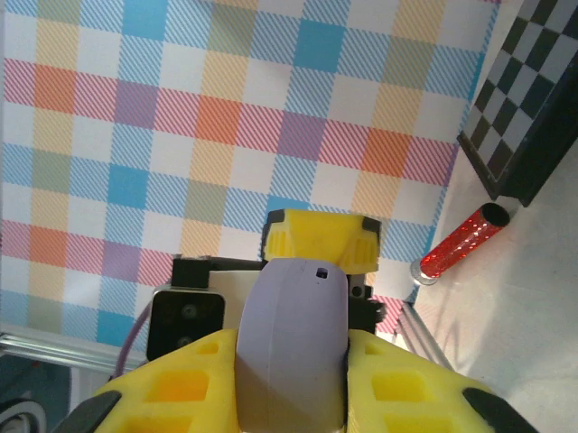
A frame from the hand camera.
[request] To slip past the red glitter tube without contact, should the gripper travel along the left or right part of the frame?
[reply] left
[request] To hide the red glitter tube, which half of the photo should you cover, the left or right?
[reply] right
